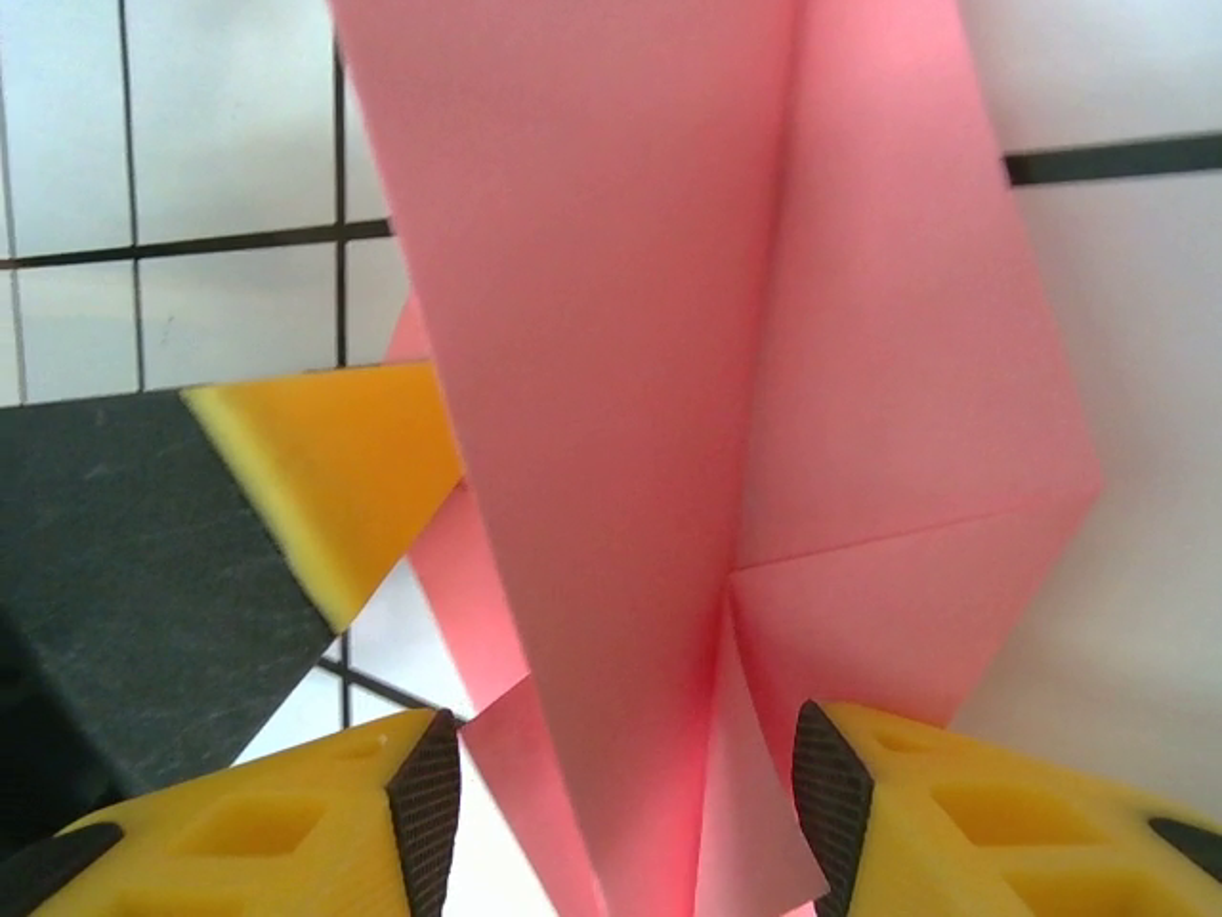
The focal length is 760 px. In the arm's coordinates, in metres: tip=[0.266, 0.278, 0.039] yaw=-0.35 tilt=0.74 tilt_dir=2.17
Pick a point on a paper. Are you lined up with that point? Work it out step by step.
Paper: at (745, 335)
Where the gripper would land if lowered straight down: (704, 698)
Error right in the picture ≈ 0.007 m
Error up in the picture ≈ 0.051 m
Picture right, in the arm's axes = (cos(yaw), sin(yaw)) = (cos(-0.35), sin(-0.35)) = (0.939, -0.343)
Picture up, in the arm's axes = (-sin(yaw), cos(yaw)) = (0.343, 0.939)
Move = error right × picture right + error up × picture up = 0.007 × (0.939, -0.343) + 0.051 × (0.343, 0.939) = (0.024, 0.045) m
Target = tip + move = (0.266, 0.278) + (0.024, 0.045) = (0.290, 0.323) m
Distance to move = √(0.024² + 0.045²) = 0.051 m
Lined up (within 0.02 m)? 0.051 ≥ 0.02, so no
